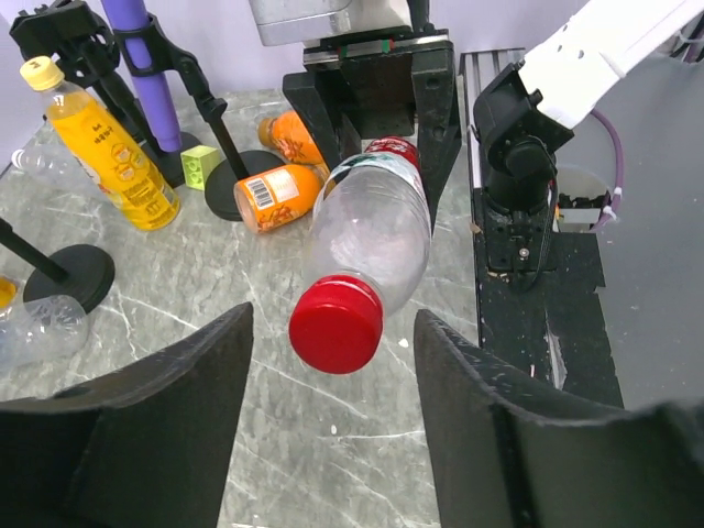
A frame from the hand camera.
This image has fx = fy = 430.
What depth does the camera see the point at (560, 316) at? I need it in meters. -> 0.414 meters
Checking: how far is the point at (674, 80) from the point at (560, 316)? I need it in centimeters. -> 39.8 centimeters
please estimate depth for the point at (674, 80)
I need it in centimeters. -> 56.2 centimeters
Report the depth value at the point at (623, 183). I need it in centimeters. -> 48.8 centimeters
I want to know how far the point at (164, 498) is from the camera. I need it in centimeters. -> 8.3 centimeters
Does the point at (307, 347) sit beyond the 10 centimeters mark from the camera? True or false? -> True
